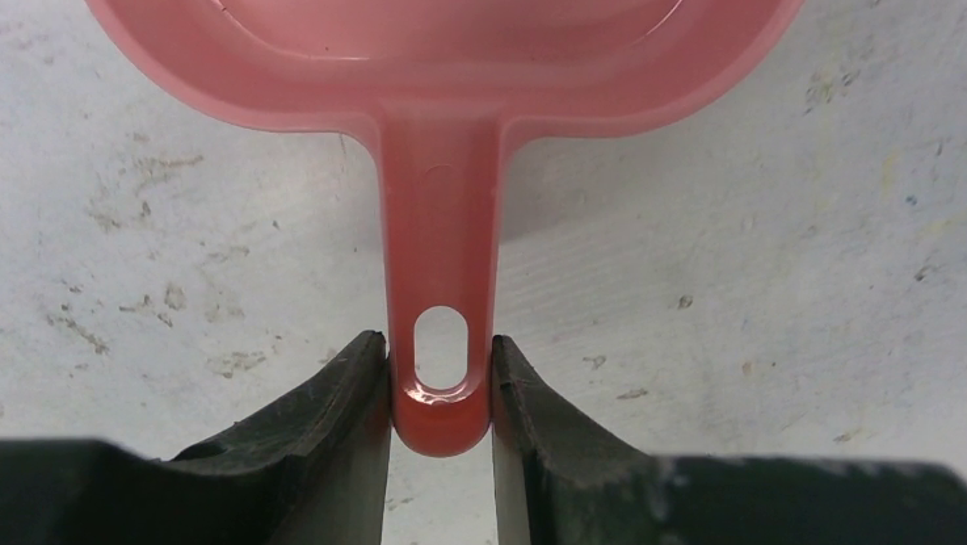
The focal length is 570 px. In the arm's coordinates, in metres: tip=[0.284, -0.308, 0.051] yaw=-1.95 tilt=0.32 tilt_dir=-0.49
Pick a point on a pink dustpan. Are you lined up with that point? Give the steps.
Pink dustpan: pixel (452, 59)
Where the gripper would land: (439, 344)
Gap right in the picture ≈ 0.004 m
Gap up in the picture ≈ 0.067 m
Picture right, in the arm's axes = (cos(yaw), sin(yaw)) = (cos(-1.95), sin(-1.95)) = (-0.370, -0.929)
Picture up, in the arm's axes = (-sin(yaw), cos(yaw)) = (0.929, -0.370)
Move = gap right × picture right + gap up × picture up = 0.004 × (-0.370, -0.929) + 0.067 × (0.929, -0.370) = (0.061, -0.029) m
Target = tip + move = (0.284, -0.308) + (0.061, -0.029) = (0.345, -0.337) m
Length of the move = √(0.061² + (-0.029)²) = 0.068 m
Lined up (within 0.02 m)? 0.068 ≥ 0.02, so no
